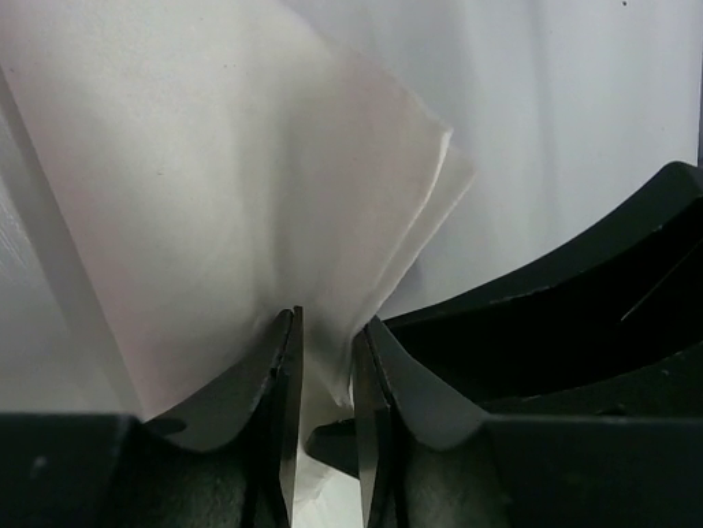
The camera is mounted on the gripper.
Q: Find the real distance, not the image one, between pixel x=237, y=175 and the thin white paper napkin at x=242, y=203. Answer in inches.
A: 0.3 in
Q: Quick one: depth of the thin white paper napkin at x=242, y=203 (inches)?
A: 5.5 in
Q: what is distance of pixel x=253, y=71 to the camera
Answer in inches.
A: 5.4 in
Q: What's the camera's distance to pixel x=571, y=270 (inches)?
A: 6.1 in
